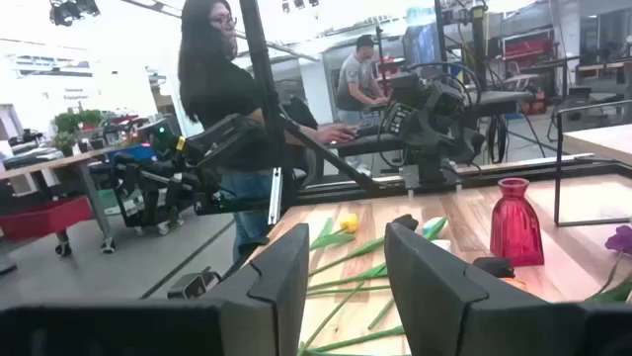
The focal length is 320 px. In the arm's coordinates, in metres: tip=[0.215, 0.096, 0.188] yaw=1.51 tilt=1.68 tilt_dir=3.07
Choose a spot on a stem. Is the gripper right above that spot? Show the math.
Stem: at (371, 325)
Going straight down, the gripper lands: below the picture
Error right in the picture ≈ 0.022 m
Error up in the picture ≈ 0.215 m
Picture right, in the arm's axes = (cos(yaw), sin(yaw)) = (cos(1.51), sin(1.51)) = (0.061, 0.998)
Picture up, in the arm's axes = (-sin(yaw), cos(yaw)) = (-0.998, 0.061)
Move = error right × picture right + error up × picture up = 0.022 × (0.061, 0.998) + 0.215 × (-0.998, 0.061) = (-0.213, 0.035) m
Goal = tip + move = (0.215, 0.096) + (-0.213, 0.035) = (0.002, 0.131) m
Distance to move = √((-0.213)² + 0.035²) = 0.216 m
Lined up (within 0.02 m)? 0.216 ≥ 0.02, so no
